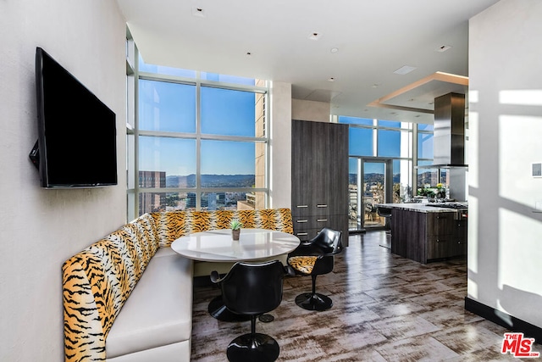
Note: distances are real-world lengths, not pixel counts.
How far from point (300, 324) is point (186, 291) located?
117cm

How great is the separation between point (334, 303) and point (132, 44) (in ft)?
15.6

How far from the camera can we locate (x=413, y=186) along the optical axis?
7922mm

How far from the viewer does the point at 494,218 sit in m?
2.54

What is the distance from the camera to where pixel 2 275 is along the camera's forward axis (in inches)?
40.2

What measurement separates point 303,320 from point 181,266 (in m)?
1.41

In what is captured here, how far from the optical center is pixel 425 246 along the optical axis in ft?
14.5

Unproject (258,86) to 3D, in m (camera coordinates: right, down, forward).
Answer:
(-0.23, -1.79, 4.81)

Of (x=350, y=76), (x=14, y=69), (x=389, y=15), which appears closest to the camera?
(x=14, y=69)

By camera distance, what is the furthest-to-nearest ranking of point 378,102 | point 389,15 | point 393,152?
1. point 393,152
2. point 378,102
3. point 389,15

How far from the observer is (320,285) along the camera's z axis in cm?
352

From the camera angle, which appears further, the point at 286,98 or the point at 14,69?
the point at 286,98

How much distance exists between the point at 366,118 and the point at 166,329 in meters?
7.05

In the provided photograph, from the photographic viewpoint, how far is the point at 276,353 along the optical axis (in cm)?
206

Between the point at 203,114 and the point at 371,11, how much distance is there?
3008 millimetres

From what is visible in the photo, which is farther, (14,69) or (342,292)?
(342,292)

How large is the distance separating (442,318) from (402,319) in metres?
0.42

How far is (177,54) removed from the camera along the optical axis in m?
3.60

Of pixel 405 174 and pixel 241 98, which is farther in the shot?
pixel 405 174

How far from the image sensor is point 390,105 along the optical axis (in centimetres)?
619

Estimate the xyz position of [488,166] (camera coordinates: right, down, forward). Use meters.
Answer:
(2.22, -0.15, 2.58)

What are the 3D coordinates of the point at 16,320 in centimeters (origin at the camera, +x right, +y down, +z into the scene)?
(-112, 62, 112)

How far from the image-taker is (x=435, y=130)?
5148 millimetres
